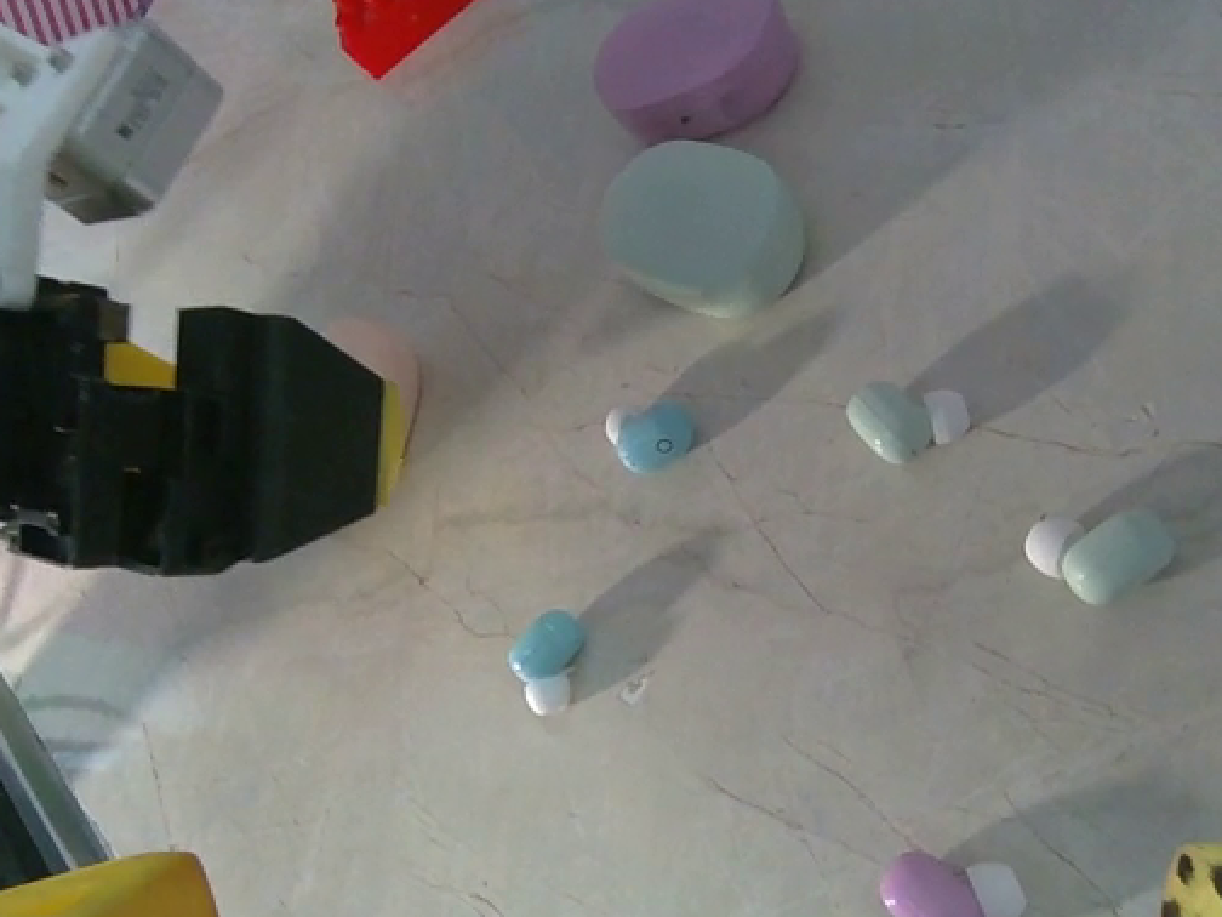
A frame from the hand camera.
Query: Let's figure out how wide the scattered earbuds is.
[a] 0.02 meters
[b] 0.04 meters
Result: a
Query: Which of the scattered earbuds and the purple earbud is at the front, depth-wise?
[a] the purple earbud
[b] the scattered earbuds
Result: a
